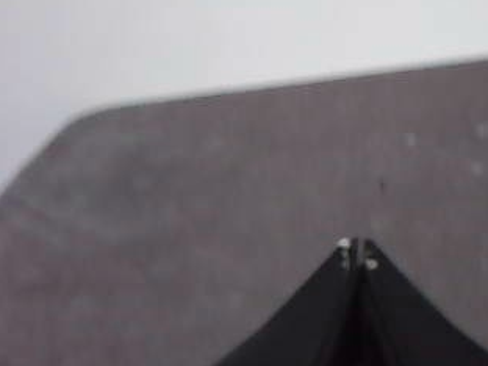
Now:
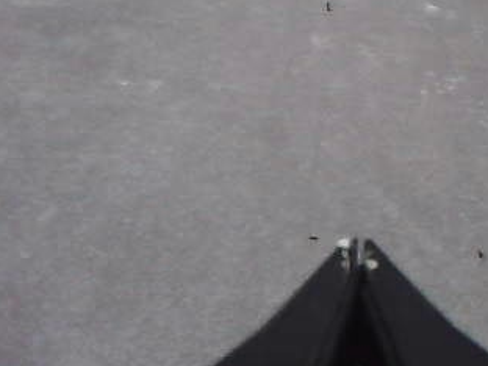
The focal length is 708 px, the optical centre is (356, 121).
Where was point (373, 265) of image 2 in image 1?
on the gripper
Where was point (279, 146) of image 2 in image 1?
hidden
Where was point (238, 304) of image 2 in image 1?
out of view
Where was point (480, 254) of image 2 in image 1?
out of view
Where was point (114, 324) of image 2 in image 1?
out of view
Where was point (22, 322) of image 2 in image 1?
out of view
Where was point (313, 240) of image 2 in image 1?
out of view
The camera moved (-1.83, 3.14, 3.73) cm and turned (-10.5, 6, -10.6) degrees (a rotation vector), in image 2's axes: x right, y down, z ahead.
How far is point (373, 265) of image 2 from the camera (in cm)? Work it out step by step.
Match in image 1: it moves with the camera, so can't triangulate
Estimated depth ≈ 11.8 cm
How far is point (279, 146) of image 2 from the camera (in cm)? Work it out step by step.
Match in image 1: hidden, so can't triangulate
Estimated depth ≈ 37.2 cm
